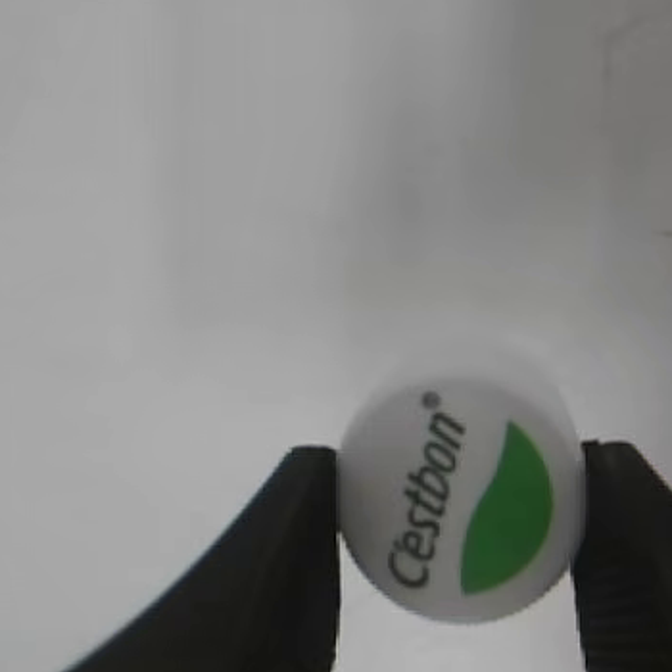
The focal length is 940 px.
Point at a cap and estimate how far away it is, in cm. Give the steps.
Location: (461, 504)
Edges: (457, 373), (465, 622)
Size in pixels = √((465 - 457)² + (622 - 373)²) = 249 px
True size ≈ 2.9 cm
Distance from the camera = focal length · true size / size in pixels = 940 · 2.9 / 249 = 10.9 cm
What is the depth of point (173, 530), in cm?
18.6
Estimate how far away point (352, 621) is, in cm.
18.6
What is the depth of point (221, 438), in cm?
18.2
